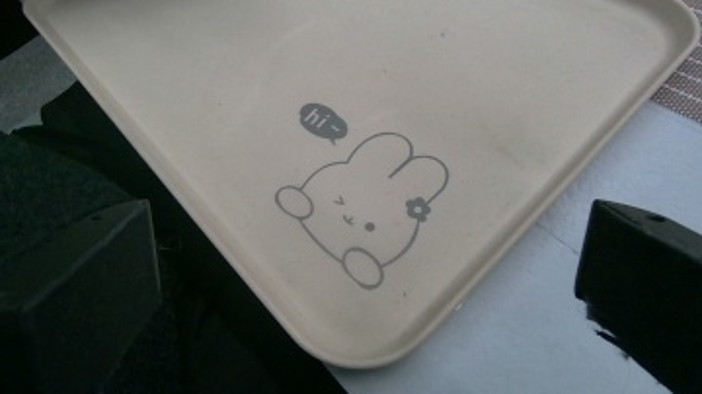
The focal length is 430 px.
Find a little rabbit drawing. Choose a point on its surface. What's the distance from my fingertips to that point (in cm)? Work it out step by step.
Where the fingertips would meet: at (360, 213), depth ~ 11.2 cm
Little rabbit drawing: at (363, 209), depth ~ 20.0 cm
Forward = object depth - fingertip depth = 20.0 - 11.2 = 8.8 cm
Right of the fingertips ~ 0.9 cm
Down from the fingertips ~ 0.3 cm
Straight-line distance = sqrt(forward**2 + right**2 + down**2) = sqrt(8.8**2 + 0.9**2 + 0.3**2) = 8.9 cm
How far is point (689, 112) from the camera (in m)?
0.206
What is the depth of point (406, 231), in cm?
19.2
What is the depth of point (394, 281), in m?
0.181
